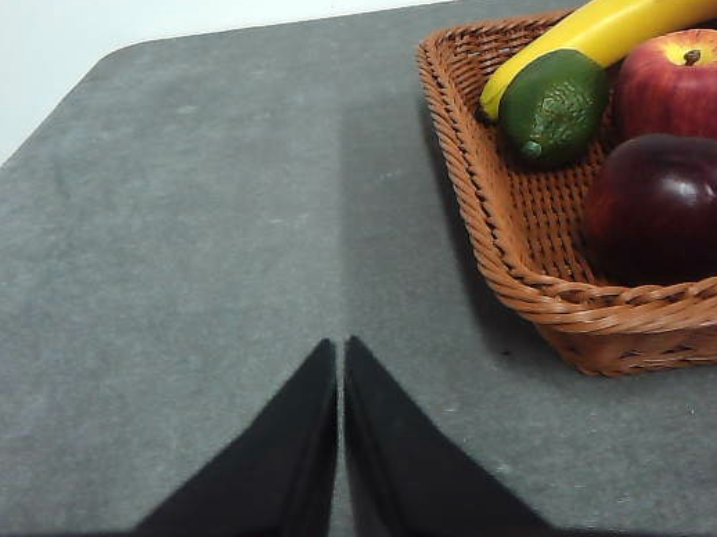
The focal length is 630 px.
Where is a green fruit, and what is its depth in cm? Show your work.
Pixel: (554, 104)
Edges: (521, 161), (584, 54)
Size in the image = √((584 − 521)² + (161 − 54)²) = 124 px
Real size ≈ 7.2 cm
Depth = focal length × real size ÷ size in the image = 630 × 7.2 ÷ 124 = 36.6 cm
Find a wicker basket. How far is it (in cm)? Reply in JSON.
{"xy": [609, 328], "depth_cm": 20.3}
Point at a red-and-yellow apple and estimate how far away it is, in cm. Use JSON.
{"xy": [688, 80], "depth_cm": 30.1}
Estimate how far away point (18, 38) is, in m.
0.71
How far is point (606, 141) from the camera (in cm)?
36.8
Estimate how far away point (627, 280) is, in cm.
27.1
